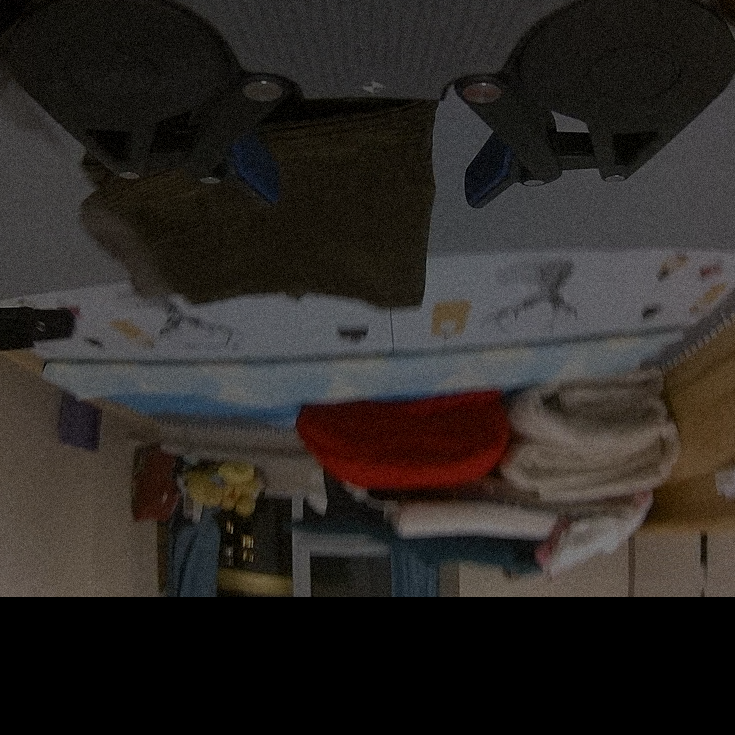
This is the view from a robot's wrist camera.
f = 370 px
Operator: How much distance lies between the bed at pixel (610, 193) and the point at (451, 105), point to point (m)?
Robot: 0.236m
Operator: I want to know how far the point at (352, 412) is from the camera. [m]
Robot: 1.002m
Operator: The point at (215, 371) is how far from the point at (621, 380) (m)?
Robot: 1.151m
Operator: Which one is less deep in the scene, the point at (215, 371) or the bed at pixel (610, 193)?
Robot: the bed at pixel (610, 193)
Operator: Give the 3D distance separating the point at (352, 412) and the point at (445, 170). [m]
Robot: 0.798m
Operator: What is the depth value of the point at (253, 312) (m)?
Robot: 0.603m
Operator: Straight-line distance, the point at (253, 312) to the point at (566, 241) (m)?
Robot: 0.494m
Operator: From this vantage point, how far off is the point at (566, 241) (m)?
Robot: 0.444m
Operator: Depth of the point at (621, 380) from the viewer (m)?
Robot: 0.931m
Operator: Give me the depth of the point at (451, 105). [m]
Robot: 0.280m
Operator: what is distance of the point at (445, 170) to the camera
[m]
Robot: 0.348m
